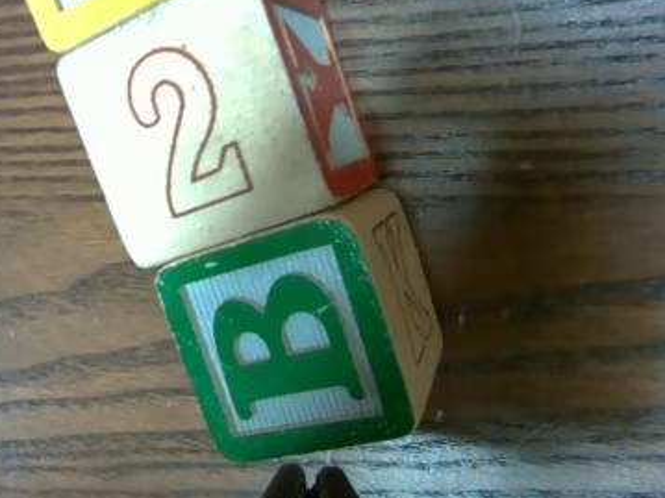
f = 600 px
- Compare the surface at x=456, y=37 with the surface at x=60, y=167: which one is closer to the camera?
= surface at x=456, y=37
- Compare the surface at x=493, y=376 with the surface at x=78, y=473: which one is closer to the camera?
= surface at x=493, y=376
- Compare the surface at x=556, y=482 with the surface at x=123, y=63: which one is closer to the camera?
= surface at x=123, y=63
